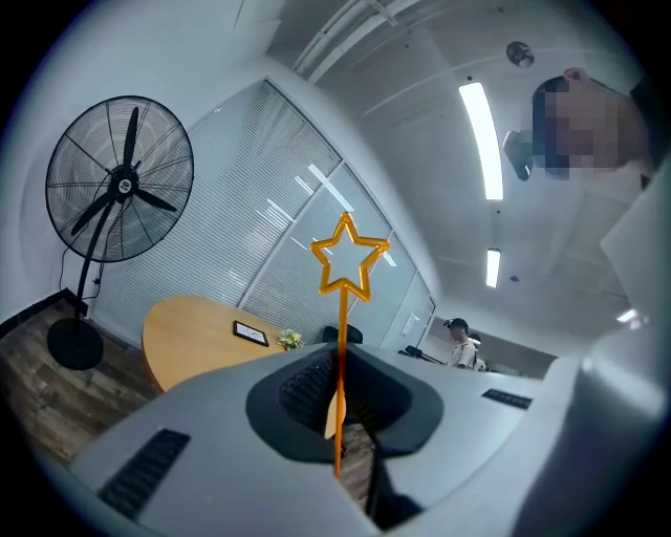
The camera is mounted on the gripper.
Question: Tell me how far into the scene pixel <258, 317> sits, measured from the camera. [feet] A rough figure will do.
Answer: approx. 4 feet

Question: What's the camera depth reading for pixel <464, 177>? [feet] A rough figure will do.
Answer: approx. 5 feet

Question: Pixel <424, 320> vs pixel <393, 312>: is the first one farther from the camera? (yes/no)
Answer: yes

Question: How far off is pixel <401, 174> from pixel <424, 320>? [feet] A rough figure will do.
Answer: approx. 11 feet

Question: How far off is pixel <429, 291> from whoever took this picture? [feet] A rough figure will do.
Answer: approx. 11 feet

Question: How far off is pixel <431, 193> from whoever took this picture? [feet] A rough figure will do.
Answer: approx. 7 feet

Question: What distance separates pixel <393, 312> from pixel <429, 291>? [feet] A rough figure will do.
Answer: approx. 5 feet

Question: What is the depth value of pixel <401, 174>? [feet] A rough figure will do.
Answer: approx. 7 feet

